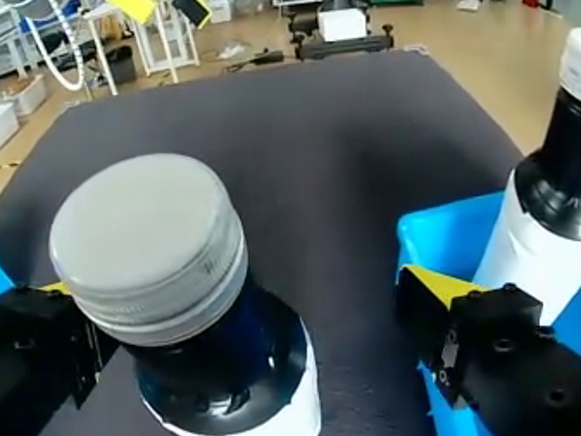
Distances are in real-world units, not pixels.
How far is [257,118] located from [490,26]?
10.069 ft

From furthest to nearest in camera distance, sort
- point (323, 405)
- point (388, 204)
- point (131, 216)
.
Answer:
point (388, 204) → point (323, 405) → point (131, 216)

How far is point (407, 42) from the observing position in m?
2.423

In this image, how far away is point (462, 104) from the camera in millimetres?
427

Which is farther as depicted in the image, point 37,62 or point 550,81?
point 37,62

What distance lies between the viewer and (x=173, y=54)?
264.8 cm

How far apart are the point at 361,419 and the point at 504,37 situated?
3115 mm

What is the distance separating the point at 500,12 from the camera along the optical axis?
2716 millimetres

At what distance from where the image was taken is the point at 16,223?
363mm

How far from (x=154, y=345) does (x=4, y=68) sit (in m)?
5.130

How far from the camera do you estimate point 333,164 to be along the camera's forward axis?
38.3 cm

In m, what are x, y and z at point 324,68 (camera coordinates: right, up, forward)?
(0.057, 0.241, 0.554)

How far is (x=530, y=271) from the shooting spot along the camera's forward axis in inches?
5.53

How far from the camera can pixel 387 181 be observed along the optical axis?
353mm

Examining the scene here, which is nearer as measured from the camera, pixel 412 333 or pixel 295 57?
pixel 412 333

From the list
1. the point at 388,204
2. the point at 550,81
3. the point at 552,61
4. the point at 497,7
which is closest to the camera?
the point at 388,204

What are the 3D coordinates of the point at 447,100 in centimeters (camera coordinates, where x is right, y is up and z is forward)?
(21.2, 14.9, 43.8)

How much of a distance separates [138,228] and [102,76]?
3071 mm

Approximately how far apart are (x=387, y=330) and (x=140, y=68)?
119.28 inches

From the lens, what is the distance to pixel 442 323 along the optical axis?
0.083m

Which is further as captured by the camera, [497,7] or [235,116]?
[497,7]

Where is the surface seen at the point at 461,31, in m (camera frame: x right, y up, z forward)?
(1.421, 1.448, 2.453)

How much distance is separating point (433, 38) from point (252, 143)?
103.53 inches
